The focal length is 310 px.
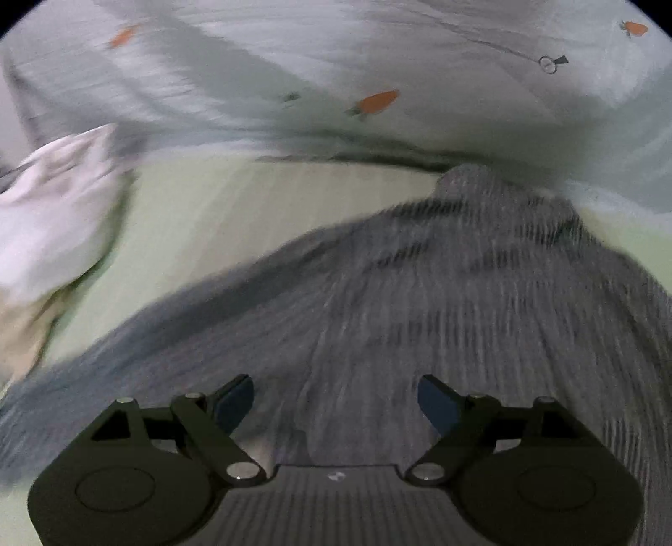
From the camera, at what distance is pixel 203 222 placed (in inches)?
14.23

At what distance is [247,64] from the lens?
33.5cm

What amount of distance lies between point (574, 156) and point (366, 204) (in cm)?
41.8

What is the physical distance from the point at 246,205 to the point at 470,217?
27.9 centimetres

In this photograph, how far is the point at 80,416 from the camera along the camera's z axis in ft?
0.65

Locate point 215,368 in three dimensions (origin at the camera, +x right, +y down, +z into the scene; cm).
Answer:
(-10.1, 4.6, 23.7)

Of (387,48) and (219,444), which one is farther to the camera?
(387,48)

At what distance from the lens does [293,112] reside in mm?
403

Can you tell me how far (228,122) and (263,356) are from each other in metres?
0.41

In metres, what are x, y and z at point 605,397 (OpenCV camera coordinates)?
(0.235, 0.078, 0.206)

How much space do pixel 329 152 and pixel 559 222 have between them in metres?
0.36

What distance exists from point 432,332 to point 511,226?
7.61 inches

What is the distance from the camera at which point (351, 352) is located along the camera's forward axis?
251 mm

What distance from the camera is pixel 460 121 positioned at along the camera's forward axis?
39.0cm

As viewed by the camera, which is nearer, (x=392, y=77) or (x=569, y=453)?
(x=569, y=453)

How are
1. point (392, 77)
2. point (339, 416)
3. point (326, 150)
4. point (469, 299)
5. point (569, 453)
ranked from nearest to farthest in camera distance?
point (569, 453) < point (339, 416) < point (469, 299) < point (392, 77) < point (326, 150)

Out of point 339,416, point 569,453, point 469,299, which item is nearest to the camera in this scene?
point 569,453

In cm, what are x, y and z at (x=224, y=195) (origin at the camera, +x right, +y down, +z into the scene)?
(-16.4, -15.9, 40.1)

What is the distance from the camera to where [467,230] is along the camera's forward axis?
0.34m

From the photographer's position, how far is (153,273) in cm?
30.6

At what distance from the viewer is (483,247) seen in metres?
0.32

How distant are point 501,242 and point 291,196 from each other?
0.872ft
